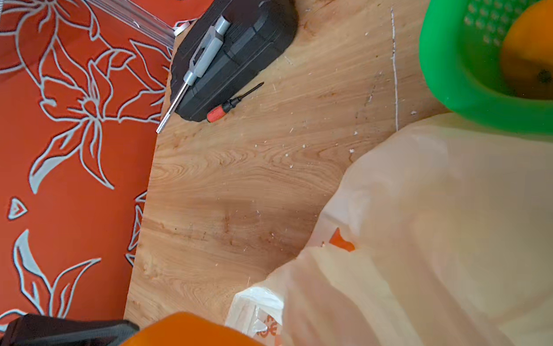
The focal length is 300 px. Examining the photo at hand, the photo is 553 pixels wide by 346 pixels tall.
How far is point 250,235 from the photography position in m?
0.413

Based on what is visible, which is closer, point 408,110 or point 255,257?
point 408,110

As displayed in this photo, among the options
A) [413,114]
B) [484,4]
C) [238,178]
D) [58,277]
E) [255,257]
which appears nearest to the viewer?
[484,4]

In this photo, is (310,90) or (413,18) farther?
(310,90)

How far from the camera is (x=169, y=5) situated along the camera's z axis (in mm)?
688

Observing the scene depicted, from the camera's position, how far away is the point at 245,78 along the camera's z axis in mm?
478

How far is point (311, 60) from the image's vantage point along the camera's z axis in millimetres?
418

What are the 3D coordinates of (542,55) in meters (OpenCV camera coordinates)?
(0.146, -0.061, 0.213)

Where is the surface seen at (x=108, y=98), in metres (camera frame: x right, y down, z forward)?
(-0.406, -0.169, 0.659)

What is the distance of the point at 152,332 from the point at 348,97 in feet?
1.099

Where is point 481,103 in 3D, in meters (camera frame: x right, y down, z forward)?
(0.107, -0.034, 0.194)

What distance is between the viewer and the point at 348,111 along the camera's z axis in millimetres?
361

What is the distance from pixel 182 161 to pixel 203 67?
0.201 meters

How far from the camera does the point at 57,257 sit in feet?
1.811

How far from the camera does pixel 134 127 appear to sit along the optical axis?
2.310 ft

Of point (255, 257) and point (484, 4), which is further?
point (255, 257)

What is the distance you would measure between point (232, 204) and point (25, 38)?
0.548 meters

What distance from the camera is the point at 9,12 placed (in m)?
0.517

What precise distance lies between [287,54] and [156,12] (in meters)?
0.457

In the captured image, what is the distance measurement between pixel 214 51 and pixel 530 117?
372 mm

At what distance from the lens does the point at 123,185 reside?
0.673 meters

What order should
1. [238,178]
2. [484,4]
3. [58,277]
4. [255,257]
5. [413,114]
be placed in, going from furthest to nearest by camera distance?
[58,277], [238,178], [255,257], [413,114], [484,4]

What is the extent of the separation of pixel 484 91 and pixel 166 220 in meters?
0.530
